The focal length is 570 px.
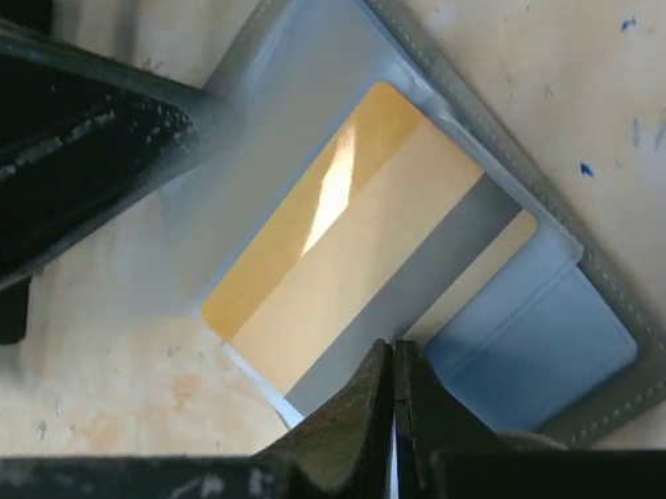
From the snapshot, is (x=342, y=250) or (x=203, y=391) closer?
(x=342, y=250)

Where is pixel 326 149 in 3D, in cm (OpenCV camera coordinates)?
(-0.1, -2.9, 16.9)

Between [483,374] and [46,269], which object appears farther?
[46,269]

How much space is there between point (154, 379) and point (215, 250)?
5.4 cm

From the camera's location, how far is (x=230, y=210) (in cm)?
19.5

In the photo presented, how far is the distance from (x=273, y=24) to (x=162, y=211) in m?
0.08

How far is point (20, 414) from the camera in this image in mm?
257

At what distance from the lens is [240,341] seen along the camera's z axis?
182 millimetres

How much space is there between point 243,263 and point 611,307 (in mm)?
108

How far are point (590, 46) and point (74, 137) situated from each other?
13.1 centimetres

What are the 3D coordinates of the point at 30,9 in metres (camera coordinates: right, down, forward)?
(-0.117, -0.094, 0.244)

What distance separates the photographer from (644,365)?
0.401 feet

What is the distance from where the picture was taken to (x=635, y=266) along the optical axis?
12.5cm

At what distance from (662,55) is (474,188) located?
5.3cm

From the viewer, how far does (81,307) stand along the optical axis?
9.34 inches

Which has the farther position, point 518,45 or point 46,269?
point 46,269

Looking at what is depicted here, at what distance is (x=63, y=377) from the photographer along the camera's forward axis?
0.24 m

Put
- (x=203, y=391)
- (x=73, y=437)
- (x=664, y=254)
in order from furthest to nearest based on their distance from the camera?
1. (x=73, y=437)
2. (x=203, y=391)
3. (x=664, y=254)

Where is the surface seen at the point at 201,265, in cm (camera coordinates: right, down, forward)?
(-4.4, 0.6, 20.2)

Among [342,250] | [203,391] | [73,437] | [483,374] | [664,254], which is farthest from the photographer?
[73,437]

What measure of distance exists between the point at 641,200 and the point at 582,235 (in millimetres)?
16

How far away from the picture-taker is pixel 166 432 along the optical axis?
0.683 feet

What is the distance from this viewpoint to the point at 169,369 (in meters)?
0.21
